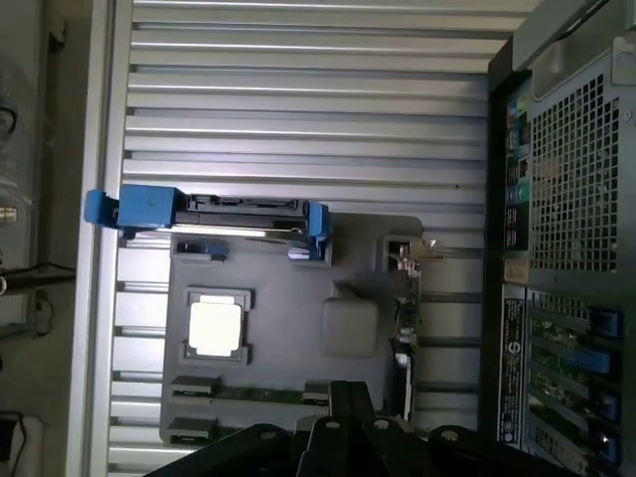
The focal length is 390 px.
Which is nearest the camera out of point x=271, y=70 and the gpu at pixel x=405, y=322? The gpu at pixel x=405, y=322
Could you figure out which of point x=190, y=257 and point x=623, y=176 is farther away? Point x=190, y=257
I'd like the distance from the camera to point x=196, y=275. Around 0.342 m
what depth is point x=600, y=405 at Around 0.203 m
distance camera point x=579, y=258 Around 0.230 m
Need depth of point x=30, y=423 from the camera. Around 1.174 m
